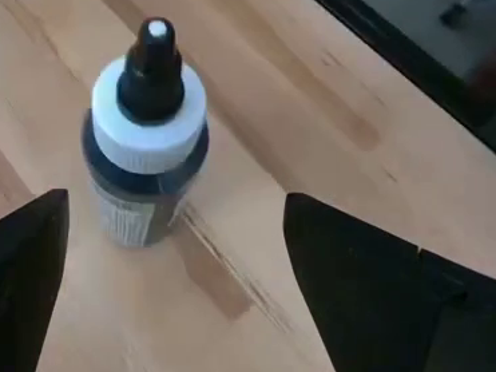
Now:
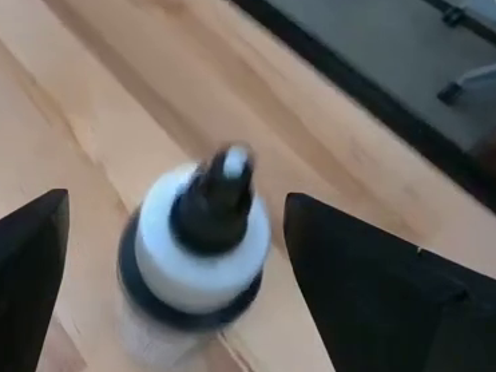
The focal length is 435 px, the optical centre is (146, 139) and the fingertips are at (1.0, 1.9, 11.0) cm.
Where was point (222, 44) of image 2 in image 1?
out of view
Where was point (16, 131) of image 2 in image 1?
[0, 46]
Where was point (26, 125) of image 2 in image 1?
[9, 40]
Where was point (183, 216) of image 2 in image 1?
[126, 87]
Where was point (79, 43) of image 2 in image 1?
out of view
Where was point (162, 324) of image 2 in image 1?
[125, 193]
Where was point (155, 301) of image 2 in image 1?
[115, 170]
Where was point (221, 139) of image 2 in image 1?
[194, 48]
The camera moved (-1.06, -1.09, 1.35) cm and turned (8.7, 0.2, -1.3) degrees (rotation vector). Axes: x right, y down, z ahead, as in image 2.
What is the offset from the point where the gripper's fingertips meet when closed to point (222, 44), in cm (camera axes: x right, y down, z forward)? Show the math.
Match in image 1: out of view, so can't triangulate
Depth ≈ 24.8 cm
Right of the camera = (x - centre x) · depth / focal length = (222 - 146) · 24.8 / 435 = 4.3 cm
Down from the camera = (y - centre y) · depth / focal length = (44 - 139) · 24.8 / 435 = -5.4 cm
From the fingertips = (right, down, depth) - fingertips = (4.3, -5.4, 24.8) - (1.0, 1.9, 11.0) = (3.3, -7.3, 13.8) cm
Between the fingers? no
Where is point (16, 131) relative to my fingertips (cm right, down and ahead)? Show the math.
Match in image 1: (0, 46)
Lens distortion: small
Corrected for the turn = (0, 46) rotated by (-8.7, -0.2, 1.3) degrees = (3, 110)
Shift in y = 110 - 131 = -21 px
Pixels from centre = 110 - 139 = -29 px
Depth = (focal length · move down - pixels from centre · move ahead) / shift = (435 · (-1.09) - (-29) · 1.35) / (-21) = (-474.15 - (-39.15)) / (-21) = -435 / (-21) = 20.7 cm
Right of the camera = (x - centre x) · depth / focal length = (16 - 146) · 20.7 / 435 = -6.2 cm
Down from the camera = (y - centre y) · depth / focal length = (131 - 139) · 20.7 / 435 = -0.4 cm
From the fingertips = (right, down, depth) - fingertips = (-6.2, -0.4, 20.7) - (1.0, 1.9, 11.0) = (-7.2, -2.3, 9.7) cm
Between the fingers? no
